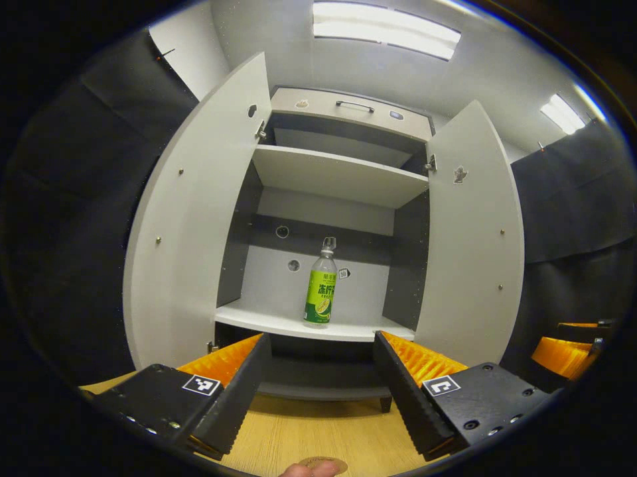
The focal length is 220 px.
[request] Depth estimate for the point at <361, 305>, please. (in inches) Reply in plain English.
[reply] Its depth is about 26.9 inches.
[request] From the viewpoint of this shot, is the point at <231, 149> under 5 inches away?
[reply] no
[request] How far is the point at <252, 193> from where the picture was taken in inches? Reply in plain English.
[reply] About 23.1 inches from the camera.
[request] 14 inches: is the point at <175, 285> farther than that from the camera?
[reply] no
